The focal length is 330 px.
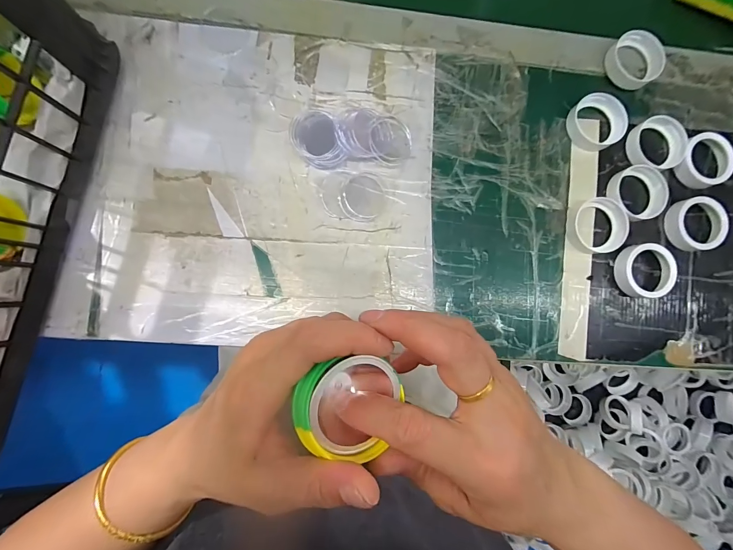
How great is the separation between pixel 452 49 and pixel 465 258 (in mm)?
211

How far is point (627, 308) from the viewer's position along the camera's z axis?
325 millimetres

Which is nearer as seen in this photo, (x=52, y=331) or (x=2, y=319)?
(x=2, y=319)

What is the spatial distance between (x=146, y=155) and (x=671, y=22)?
61.0cm

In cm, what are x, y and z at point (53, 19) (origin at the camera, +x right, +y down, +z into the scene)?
(-22.8, -18.6, 23.7)

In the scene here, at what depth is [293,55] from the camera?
31.6cm

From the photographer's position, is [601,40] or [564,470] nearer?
[564,470]

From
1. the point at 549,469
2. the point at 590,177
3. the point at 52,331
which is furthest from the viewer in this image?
the point at 590,177

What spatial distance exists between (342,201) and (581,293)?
0.254 m

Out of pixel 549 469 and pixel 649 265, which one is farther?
pixel 649 265

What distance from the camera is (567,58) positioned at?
33.5 cm

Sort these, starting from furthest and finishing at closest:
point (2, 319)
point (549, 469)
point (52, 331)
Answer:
point (52, 331) > point (2, 319) > point (549, 469)

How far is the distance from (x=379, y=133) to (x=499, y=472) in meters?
0.284

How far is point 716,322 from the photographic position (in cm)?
33.2

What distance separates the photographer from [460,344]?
0.465ft

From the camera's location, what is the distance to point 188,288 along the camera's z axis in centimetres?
29.7

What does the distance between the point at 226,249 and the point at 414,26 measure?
288mm

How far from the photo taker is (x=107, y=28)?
0.990 feet

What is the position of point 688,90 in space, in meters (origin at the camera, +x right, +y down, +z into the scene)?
(0.340, -0.195, 0.345)

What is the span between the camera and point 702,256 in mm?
333

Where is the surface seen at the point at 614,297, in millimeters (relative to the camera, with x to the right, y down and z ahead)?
(248, 23, 325)

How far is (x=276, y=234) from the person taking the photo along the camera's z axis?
307 millimetres

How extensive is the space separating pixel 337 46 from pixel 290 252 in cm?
20.8
